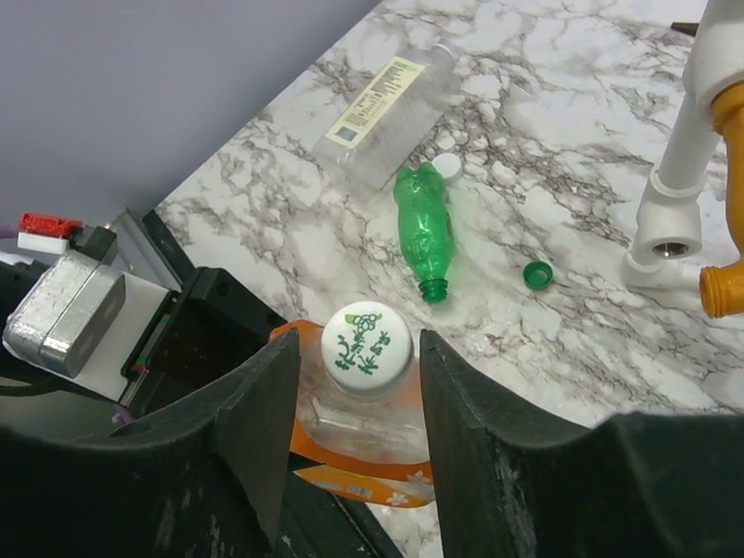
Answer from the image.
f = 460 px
> Someone mistakenly called the bigger of these two the smaller one. Which did they call smaller, the white cap at (365,340) or the slim green bottle at (424,227)? Return JSON.
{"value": "the slim green bottle"}
> Is it false that the slim green bottle at (424,227) is smaller than the white cap at (365,340) in real life? Return JSON.
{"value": "yes"}
> If you ran a tape measure from the lens to each object, which of the slim green bottle at (424,227) or the white cap at (365,340) would give the larger reading? Return JSON.
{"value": "the slim green bottle"}
